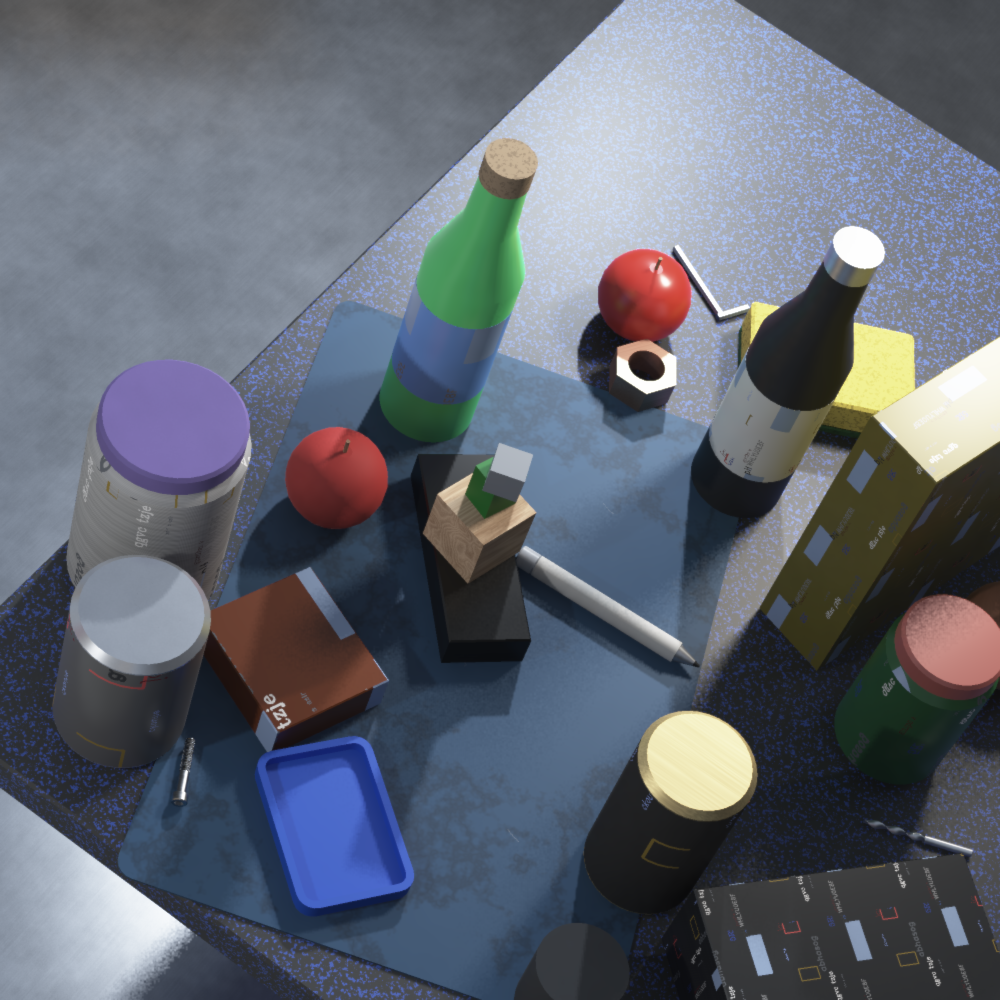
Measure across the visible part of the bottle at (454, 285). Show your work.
Actual span ≈ 5.9 cm
Edges: (418, 273), (514, 305)
Span in the image = √((514 - 418)² + (305 - 273)²) = 101 px
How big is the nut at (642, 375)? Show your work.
Actual span ≈ 4.3 cm
Edges: (614, 357), (671, 393)
Span in the image = √((671 - 614)² + (393 - 357)²) = 67 px
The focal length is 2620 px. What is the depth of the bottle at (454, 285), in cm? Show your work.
Depth = focal length · actual span / span in the image = 2620 · 5.9 / 101 = 153.0 cm
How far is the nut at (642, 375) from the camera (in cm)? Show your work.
Depth = focal length · actual span / span in the image = 2620 · 4.3 / 67 = 168.1 cm
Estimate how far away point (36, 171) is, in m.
2.486
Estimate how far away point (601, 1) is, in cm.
279.3
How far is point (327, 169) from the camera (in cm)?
257.1
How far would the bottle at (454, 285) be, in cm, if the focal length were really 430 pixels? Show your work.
Depth = focal length · actual span / span in the image = 430 · 5.9 / 101 = 25.1 cm
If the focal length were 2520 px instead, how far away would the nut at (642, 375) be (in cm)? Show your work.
Depth = focal length · actual span / span in the image = 2520 · 4.3 / 67 = 161.7 cm
